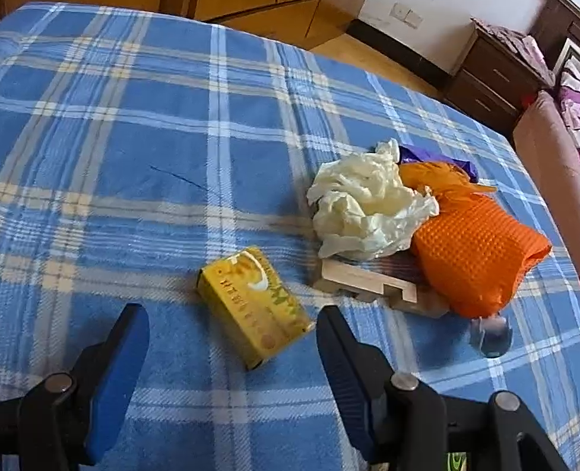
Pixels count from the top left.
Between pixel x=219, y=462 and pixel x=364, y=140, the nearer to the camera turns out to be pixel x=219, y=462.
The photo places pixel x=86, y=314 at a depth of 4.6 inches.
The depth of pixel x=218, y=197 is 6.8 inches.
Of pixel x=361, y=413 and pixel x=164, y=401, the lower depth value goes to pixel x=361, y=413.
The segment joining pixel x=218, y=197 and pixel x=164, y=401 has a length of 3.9 inches.
